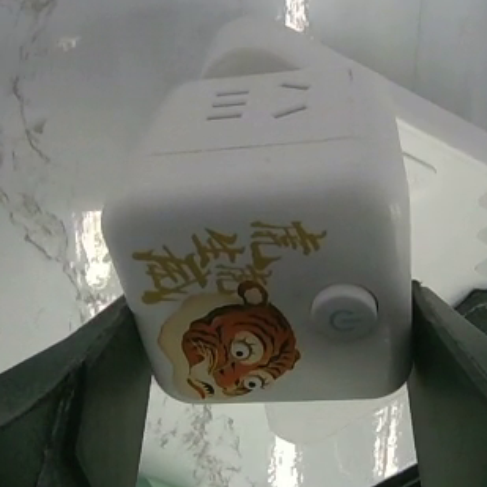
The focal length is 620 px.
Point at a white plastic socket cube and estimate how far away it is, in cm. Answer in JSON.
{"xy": [257, 224], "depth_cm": 10.6}
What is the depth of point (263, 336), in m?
0.119
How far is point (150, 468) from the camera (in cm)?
23.2
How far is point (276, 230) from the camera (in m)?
0.106
